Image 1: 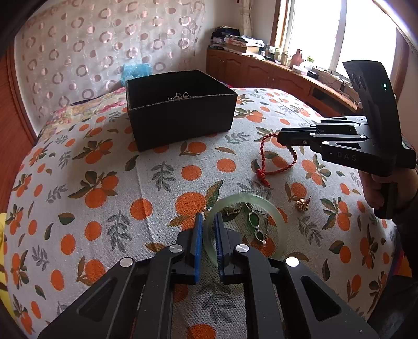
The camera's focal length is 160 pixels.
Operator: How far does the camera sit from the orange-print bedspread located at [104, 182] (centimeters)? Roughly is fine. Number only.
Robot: 15
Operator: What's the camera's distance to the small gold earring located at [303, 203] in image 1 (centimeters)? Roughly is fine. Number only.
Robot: 14
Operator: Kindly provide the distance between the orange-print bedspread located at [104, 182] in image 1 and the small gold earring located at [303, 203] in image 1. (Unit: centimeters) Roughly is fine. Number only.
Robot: 21
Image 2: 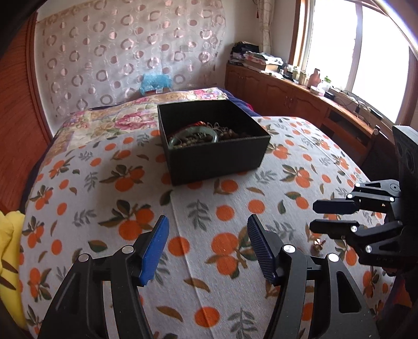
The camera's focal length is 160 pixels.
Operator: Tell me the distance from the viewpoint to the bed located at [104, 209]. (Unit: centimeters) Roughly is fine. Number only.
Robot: 16
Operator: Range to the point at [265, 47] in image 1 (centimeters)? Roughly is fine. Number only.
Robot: 131
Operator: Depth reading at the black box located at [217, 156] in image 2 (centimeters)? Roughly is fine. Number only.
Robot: 18
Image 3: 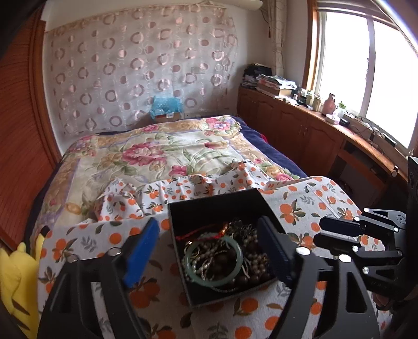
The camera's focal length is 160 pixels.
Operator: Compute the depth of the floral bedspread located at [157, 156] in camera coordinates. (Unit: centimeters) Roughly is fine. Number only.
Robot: 88
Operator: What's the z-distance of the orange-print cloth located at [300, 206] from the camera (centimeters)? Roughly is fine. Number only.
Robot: 28
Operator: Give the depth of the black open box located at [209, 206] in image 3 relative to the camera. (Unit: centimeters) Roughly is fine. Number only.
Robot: 21
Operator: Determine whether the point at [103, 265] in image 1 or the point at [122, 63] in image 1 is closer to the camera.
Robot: point at [103, 265] in image 1
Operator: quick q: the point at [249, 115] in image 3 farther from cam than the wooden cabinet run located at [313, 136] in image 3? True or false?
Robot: True
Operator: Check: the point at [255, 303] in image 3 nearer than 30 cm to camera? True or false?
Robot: True
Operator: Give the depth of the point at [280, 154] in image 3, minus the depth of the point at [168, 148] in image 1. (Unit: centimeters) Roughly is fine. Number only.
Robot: 79
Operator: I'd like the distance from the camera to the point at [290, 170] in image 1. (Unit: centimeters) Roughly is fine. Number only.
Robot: 18
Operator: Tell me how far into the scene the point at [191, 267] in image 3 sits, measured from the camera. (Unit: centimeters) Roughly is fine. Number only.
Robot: 18
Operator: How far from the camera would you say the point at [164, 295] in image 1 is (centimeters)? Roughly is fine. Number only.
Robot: 5
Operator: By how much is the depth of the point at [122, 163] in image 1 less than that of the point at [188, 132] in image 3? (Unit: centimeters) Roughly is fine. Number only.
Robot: 98
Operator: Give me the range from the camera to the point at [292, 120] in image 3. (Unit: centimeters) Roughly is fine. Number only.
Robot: 130
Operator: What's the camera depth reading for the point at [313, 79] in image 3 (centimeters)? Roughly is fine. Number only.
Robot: 133
